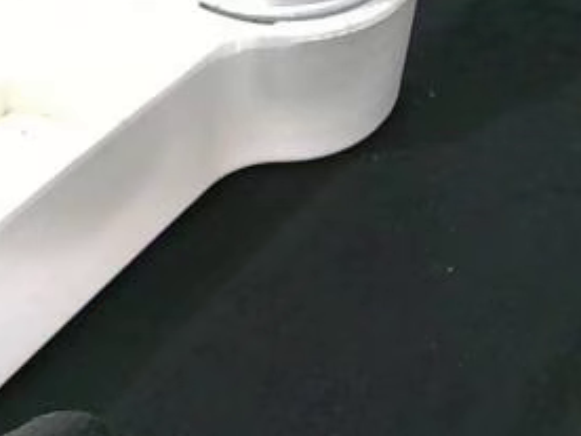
Find the depth of the spot at column 375, row 182.
(a) 206 mm
(b) 103 mm
(c) 52 mm

(a) 206 mm

distance camera the spot at column 443, row 177
(a) 205 mm
(b) 96 mm
(c) 45 mm

(a) 205 mm

How far from the camera would you say the spot at column 45, row 268 is?
(a) 168 mm
(b) 88 mm

(a) 168 mm

